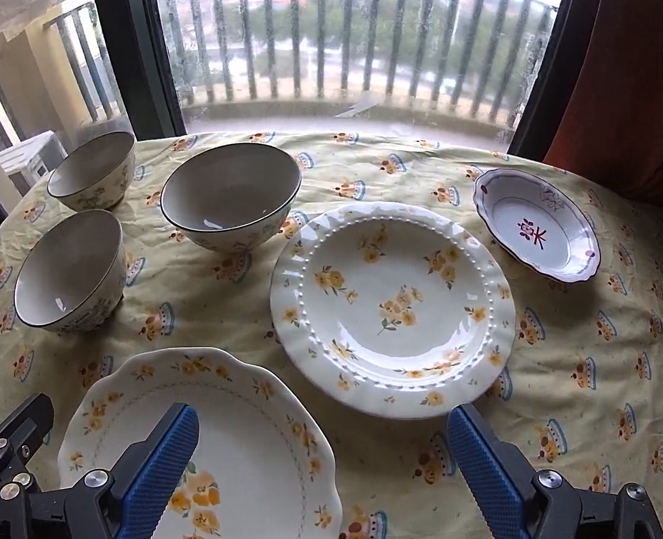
Can you see whether the beaded plate near (392, 306) or point (491, 93) is farther from the camera?
Answer:
Point (491, 93).
Is it more than 20 cm from the camera to the small dish near (536, 232)? Reply YES or NO.
Answer:
YES.
Say the depth of point (439, 321).
Answer:
28.6 cm.
Can you tell me whether point (77, 141) or the tablecloth near (603, 379) is closer to the camera?
Answer:
The tablecloth near (603, 379).
Find the depth of point (194, 272).
Answer:
31.3 cm.
From where this photo was taken, how far away is point (90, 232)?
Answer:
27.2 cm.
Is point (516, 116) more in the foreground than point (434, 401)? Reply YES or NO.
Answer:
NO.
